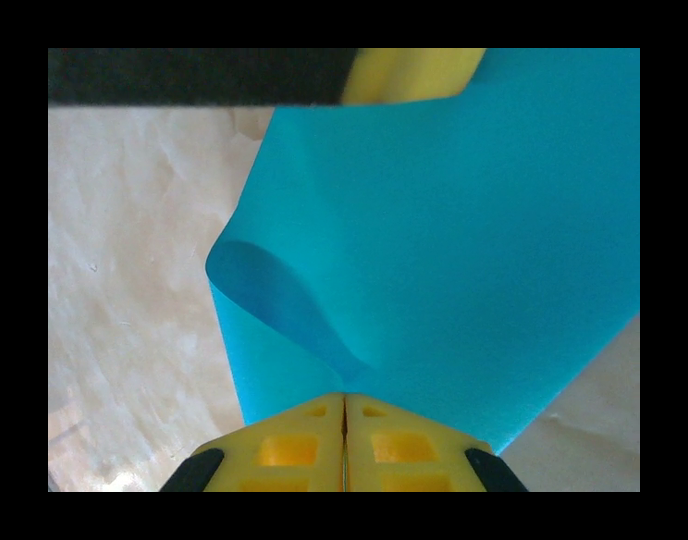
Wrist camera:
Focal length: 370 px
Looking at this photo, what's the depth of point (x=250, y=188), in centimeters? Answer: About 11.0 cm.
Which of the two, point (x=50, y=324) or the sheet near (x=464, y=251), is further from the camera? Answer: Point (x=50, y=324).
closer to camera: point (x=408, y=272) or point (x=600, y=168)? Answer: Point (x=600, y=168).
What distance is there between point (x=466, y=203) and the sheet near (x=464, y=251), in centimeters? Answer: About 1.1 cm.
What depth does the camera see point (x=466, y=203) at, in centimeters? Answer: About 8.0 cm.
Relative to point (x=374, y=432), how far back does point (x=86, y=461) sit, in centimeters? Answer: About 13.9 cm.
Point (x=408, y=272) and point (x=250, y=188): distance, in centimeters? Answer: About 5.5 cm.
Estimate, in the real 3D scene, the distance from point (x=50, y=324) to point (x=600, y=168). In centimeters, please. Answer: About 26.0 cm.
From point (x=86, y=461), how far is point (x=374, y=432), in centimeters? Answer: About 22.3 cm.
